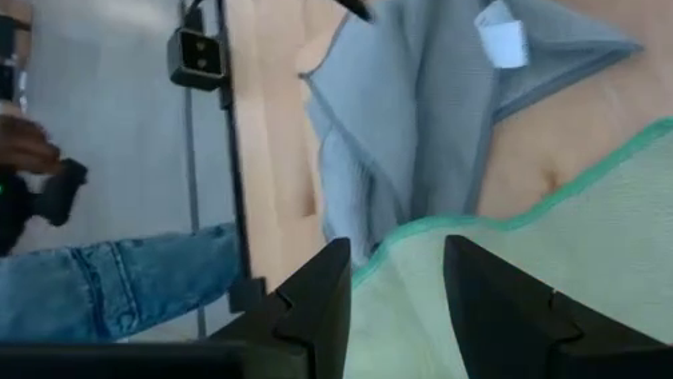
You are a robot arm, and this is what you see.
Relative to the camera, the spot at pixel (119, 214) sits at a depth of one hundred fifteen inches.
The camera depth at the spot at pixel (502, 155) is nine inches.
Along the camera's viewing axis, the spot at pixel (357, 174) is ten inches out.
The z-distance from the camera to the spot at pixel (439, 43) is nine inches.
From the camera's viewpoint, the closer of the spot at pixel (122, 91) and the spot at pixel (422, 90) is the spot at pixel (422, 90).
